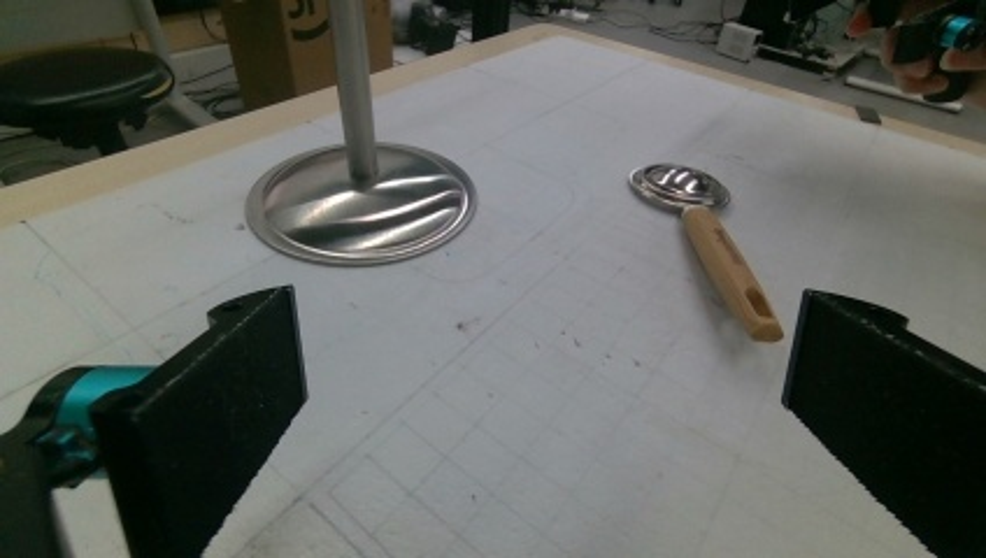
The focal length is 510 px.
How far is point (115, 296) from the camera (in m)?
0.258
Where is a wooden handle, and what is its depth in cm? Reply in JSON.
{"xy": [719, 256], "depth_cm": 28.5}
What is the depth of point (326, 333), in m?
0.250
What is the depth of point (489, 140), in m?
0.418
